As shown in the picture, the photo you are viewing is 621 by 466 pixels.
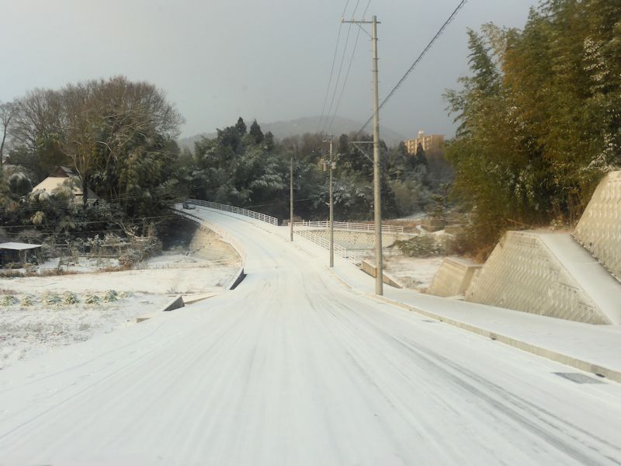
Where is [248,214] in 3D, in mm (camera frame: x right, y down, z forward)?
(-10689, -3160, 74500)

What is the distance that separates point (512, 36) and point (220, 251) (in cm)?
3979

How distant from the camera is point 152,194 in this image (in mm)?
58094

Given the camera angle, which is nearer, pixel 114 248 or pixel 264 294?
pixel 264 294

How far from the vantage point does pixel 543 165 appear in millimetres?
13461

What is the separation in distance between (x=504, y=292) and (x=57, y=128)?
6939cm

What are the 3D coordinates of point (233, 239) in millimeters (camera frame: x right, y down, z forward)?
(-8631, 737, 48062)

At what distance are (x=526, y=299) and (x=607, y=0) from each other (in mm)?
7586

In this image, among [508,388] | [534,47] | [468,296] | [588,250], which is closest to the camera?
[508,388]

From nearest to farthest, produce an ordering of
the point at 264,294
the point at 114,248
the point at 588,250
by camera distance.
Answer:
1. the point at 588,250
2. the point at 264,294
3. the point at 114,248

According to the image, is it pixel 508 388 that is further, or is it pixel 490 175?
pixel 490 175

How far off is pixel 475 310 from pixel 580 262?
259 cm

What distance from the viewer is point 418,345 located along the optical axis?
22.7ft

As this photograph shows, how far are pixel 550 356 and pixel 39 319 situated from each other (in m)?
12.9

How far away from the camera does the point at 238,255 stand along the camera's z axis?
1690 inches

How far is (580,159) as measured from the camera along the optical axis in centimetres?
1133

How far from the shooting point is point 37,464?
2.97 metres

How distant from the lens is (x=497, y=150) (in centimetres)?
1406

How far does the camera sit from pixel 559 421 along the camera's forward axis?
11.8ft

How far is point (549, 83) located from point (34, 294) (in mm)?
21225

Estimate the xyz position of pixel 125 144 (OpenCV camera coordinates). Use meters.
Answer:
(-23.78, -11.32, 55.25)

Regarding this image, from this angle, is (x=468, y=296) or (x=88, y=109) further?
(x=88, y=109)

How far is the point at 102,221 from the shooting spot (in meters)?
53.5
